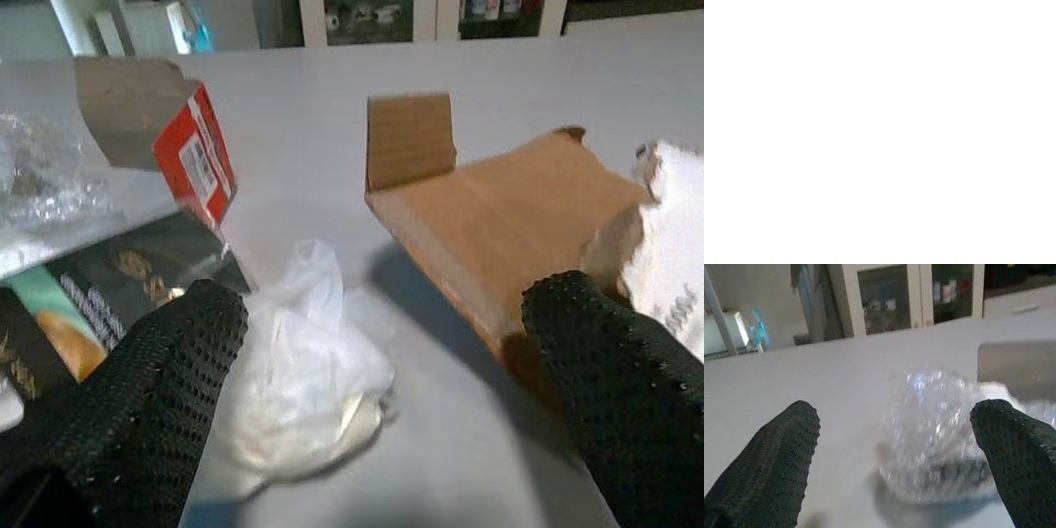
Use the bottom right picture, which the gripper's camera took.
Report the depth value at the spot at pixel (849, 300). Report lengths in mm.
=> around 1108 mm
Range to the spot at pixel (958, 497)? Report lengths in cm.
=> around 15.3 cm
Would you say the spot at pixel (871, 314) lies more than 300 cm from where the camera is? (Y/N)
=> N
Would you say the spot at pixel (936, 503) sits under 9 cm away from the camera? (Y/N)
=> N
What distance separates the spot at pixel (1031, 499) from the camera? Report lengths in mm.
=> around 69 mm
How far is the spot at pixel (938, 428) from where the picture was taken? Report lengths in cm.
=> around 13.7 cm
